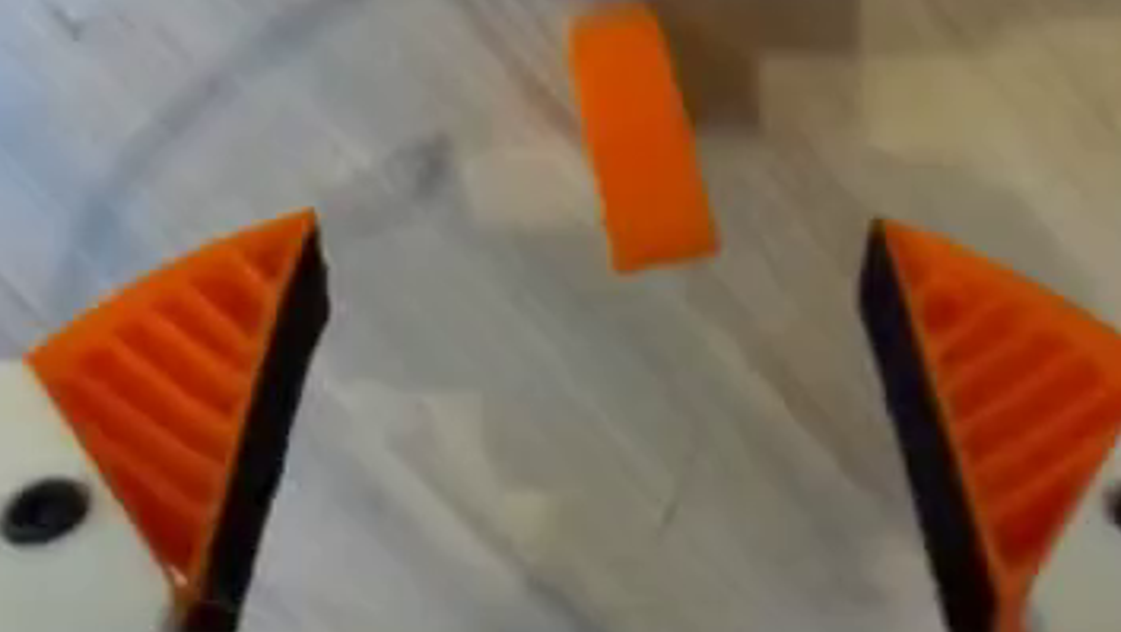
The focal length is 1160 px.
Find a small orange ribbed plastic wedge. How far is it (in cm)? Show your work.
Position in the image: (639, 134)
Edges: (586, 148), (692, 124)
Size in pixels = √((692 − 586)² + (148 − 124)²) = 109 px
Physical size ≈ 2.0 cm
Distance from the camera = focal length × physical size ÷ size in pixels = 1160 × 2.0 ÷ 109 = 21.3 cm
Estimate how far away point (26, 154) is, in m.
0.30
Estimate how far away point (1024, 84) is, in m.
0.29
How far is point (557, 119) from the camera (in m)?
0.29
